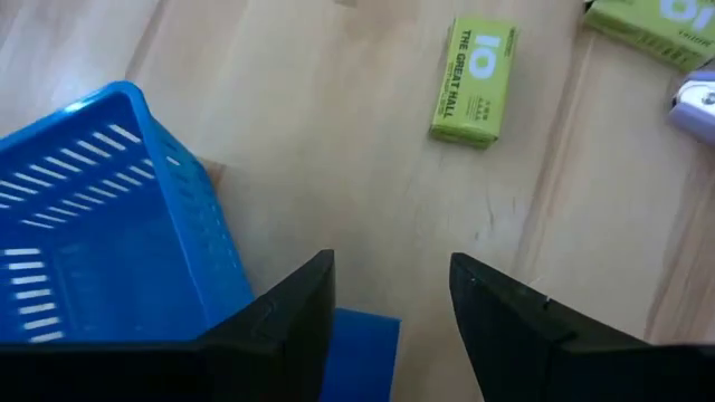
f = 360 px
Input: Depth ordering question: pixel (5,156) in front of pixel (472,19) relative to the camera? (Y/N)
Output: Y
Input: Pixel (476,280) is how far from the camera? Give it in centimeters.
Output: About 8.5 cm
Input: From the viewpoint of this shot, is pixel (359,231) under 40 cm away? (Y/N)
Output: Y
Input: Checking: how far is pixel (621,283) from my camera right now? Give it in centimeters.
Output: About 15.1 cm
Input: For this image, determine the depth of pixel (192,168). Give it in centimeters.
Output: About 16.0 cm
